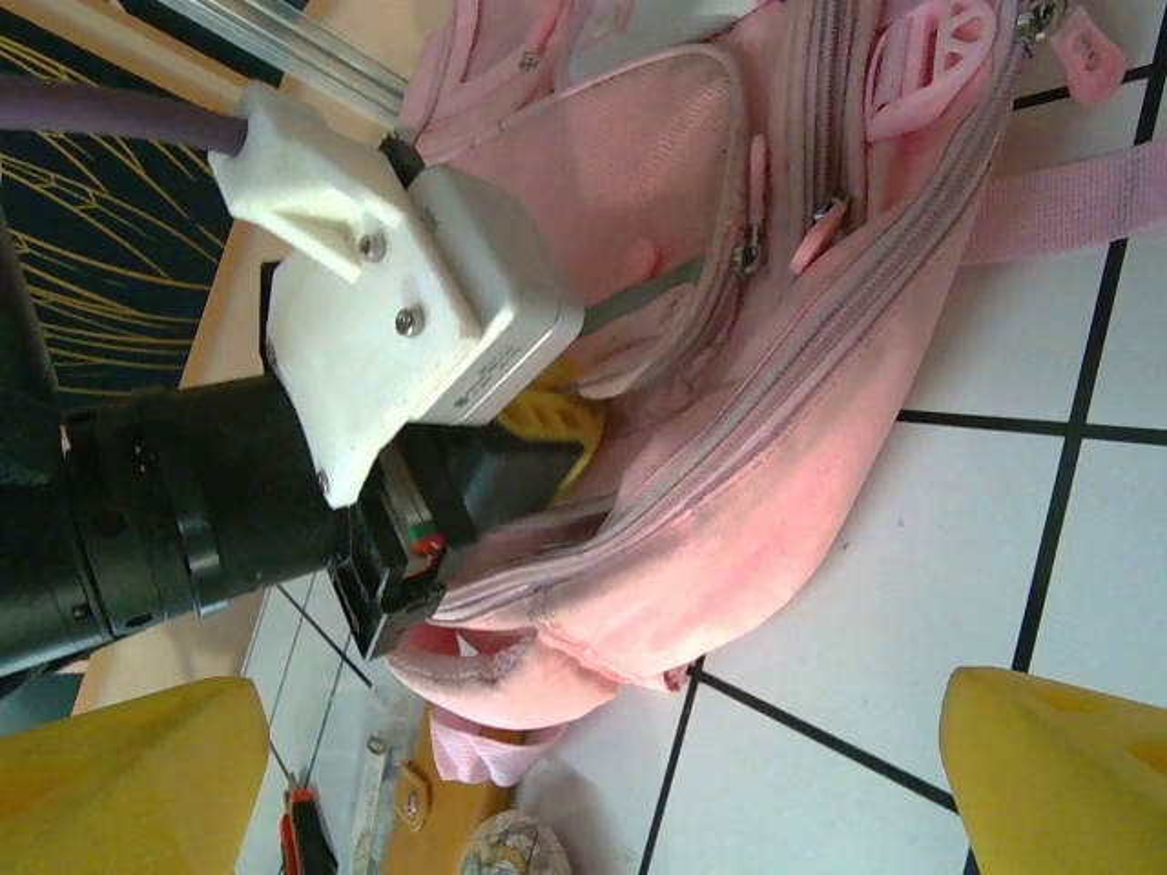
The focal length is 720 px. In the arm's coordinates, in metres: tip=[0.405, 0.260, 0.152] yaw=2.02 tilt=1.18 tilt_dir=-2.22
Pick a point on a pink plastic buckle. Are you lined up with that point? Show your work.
Pink plastic buckle: at (934, 50)
Where the gripper would land if it went straight down: (1024, 761)
Gap right in the image ~ 0.048 m (measured parallel to the ground, though from here the point appears left of the landing spot)
Gap up in the image ~ 0.163 m
Image right, in the arm's axes = (cos(yaw), sin(yaw)) = (cos(2.02), sin(2.02)) = (-0.434, 0.901)
Image up, in the arm's axes = (-sin(yaw), cos(yaw)) = (-0.901, -0.434)
Move = gap right * image right + gap up * image up = 0.048 * (-0.434, 0.901) + 0.163 * (-0.901, -0.434) = (-0.168, -0.027) m
Goal = tip + move = (0.405, 0.260) + (-0.168, -0.027) = (0.237, 0.233) m
Distance to move = sqrt((-0.168)**2 + (-0.027)**2) = 0.170 m
Lined up (within 0.02 m)? 0.170 >= 0.02, so no
